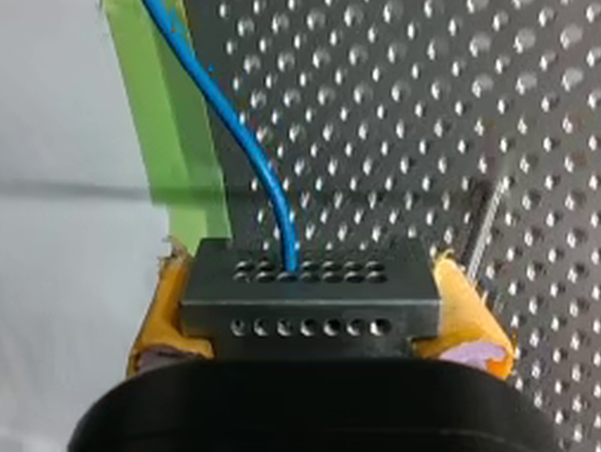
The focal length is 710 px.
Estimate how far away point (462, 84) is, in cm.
34.8
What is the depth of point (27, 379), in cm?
57.1
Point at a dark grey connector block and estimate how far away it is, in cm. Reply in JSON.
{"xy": [310, 286], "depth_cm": 11.4}
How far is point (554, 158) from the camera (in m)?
0.345
